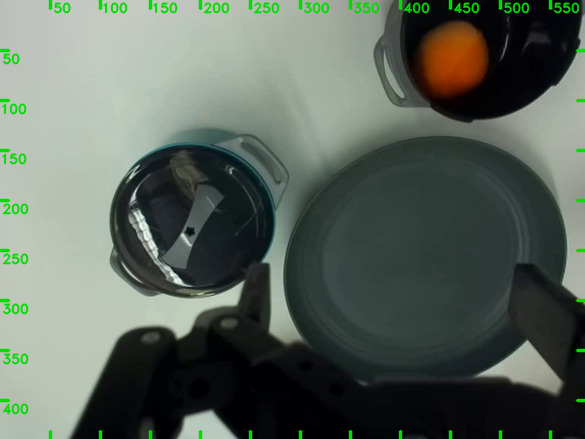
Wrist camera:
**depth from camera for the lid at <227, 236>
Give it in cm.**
32.1 centimeters.

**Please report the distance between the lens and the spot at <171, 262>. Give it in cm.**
32.2 centimeters.

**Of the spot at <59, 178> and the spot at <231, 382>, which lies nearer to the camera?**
The spot at <231, 382>.

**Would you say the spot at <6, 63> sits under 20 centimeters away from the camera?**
Nope.

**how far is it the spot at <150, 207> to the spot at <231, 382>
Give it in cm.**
21.9 centimeters.

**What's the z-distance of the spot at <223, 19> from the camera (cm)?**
35.2 centimeters.

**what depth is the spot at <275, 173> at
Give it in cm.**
32.4 centimeters.

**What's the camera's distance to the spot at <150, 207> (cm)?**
31.1 centimeters.

